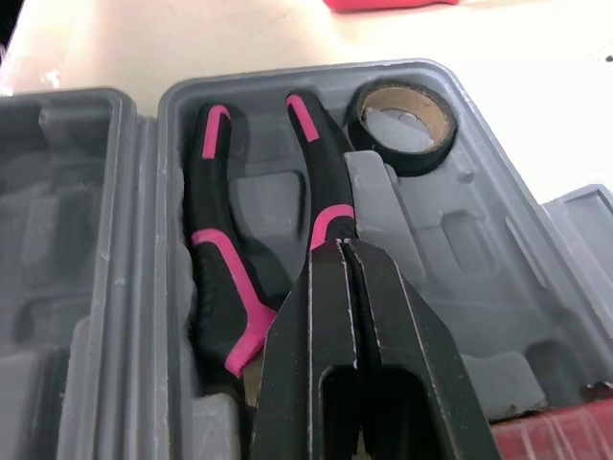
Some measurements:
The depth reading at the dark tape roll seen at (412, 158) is 5.0 inches.
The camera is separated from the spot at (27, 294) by 4.2 inches.
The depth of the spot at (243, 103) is 5.6 inches.
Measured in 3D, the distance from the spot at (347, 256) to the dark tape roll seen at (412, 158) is 2.2 inches.
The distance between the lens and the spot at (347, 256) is 3.6 inches.
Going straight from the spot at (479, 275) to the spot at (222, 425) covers 3.2 inches.
